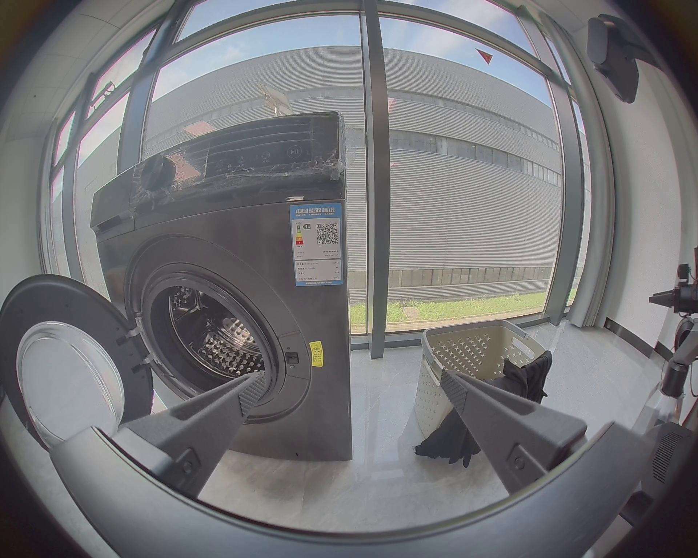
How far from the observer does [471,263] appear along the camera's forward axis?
98.7cm

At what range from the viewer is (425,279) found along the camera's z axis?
100.4 centimetres

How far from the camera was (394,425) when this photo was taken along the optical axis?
0.58m

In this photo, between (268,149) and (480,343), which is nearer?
(268,149)

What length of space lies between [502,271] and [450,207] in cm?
57.5

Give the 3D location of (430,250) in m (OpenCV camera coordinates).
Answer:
(0.441, -0.151, 0.953)

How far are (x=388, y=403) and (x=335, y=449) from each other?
0.33 metres

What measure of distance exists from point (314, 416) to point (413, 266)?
83.4 centimetres

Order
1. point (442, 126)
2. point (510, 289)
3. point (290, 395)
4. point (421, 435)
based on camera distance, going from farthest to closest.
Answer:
point (510, 289)
point (442, 126)
point (421, 435)
point (290, 395)

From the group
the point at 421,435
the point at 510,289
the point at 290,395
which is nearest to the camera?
the point at 290,395

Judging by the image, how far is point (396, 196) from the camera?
865 millimetres

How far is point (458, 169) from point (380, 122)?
1.617 ft

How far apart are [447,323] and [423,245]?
0.53 m

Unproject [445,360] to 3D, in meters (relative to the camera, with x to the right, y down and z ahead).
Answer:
(0.365, 0.309, 0.629)

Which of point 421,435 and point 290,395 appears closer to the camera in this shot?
point 290,395

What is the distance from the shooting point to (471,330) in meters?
0.60

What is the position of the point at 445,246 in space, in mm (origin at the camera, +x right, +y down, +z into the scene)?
(527, -176, 949)

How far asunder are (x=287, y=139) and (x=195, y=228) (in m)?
0.19

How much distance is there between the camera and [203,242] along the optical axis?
24.2 centimetres

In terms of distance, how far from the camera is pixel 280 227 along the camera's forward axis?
0.24 m

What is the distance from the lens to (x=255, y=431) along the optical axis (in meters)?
0.39

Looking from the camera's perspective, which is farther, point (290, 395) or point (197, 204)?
point (290, 395)

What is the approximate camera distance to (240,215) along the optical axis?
232 mm
